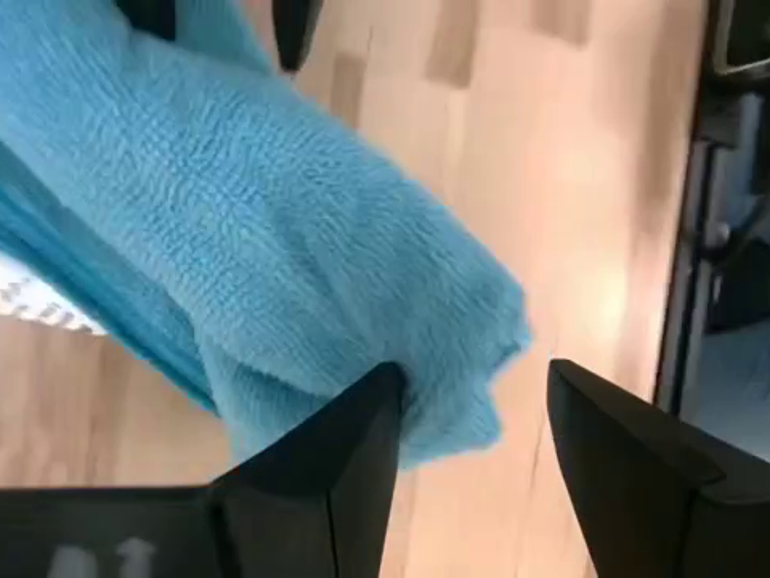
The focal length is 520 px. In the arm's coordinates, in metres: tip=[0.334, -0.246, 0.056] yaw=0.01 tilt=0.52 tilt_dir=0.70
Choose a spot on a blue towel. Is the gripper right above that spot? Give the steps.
Blue towel: pixel (121, 153)
Where the gripper would land: (470, 385)
Gap right in the picture ~ -0.068 m
Gap up in the picture ~ 0.049 m
Picture right, in the arm's axes = (cos(yaw), sin(yaw)) = (cos(0.01), sin(0.01)) = (1.000, 0.010)
Picture up, in the arm's axes = (-sin(yaw), cos(yaw)) = (-0.010, 1.000)
Move = gap right * picture right + gap up * picture up = -0.068 * (1.000, 0.010) + 0.049 * (-0.010, 1.000) = (-0.068, 0.048) m
Goal = tip + move = (0.334, -0.246) + (-0.068, 0.048) = (0.266, -0.198) m
Length of the move = sqrt((-0.068)**2 + 0.048**2) = 0.083 m
Lined up (within 0.02 m)? 0.083 >= 0.02, so no
